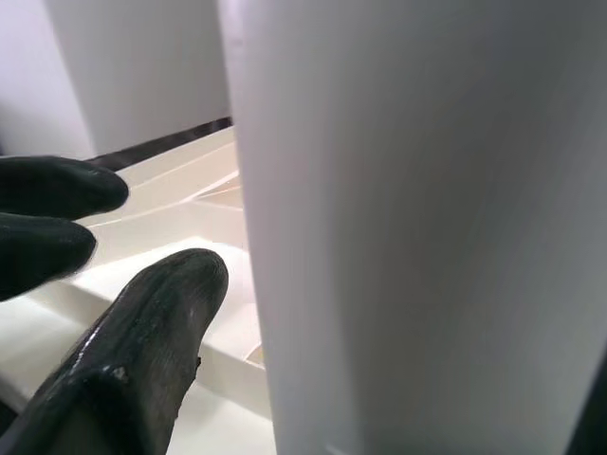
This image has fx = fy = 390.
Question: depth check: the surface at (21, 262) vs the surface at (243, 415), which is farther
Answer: The surface at (243, 415)

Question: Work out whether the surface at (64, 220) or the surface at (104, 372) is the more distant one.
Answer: The surface at (64, 220)

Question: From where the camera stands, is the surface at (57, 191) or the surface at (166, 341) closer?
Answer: The surface at (166, 341)

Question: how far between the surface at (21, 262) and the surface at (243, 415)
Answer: 9.0 cm

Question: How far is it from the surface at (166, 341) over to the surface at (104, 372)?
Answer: 1.2 cm

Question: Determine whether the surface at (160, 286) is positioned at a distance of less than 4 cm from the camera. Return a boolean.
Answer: False

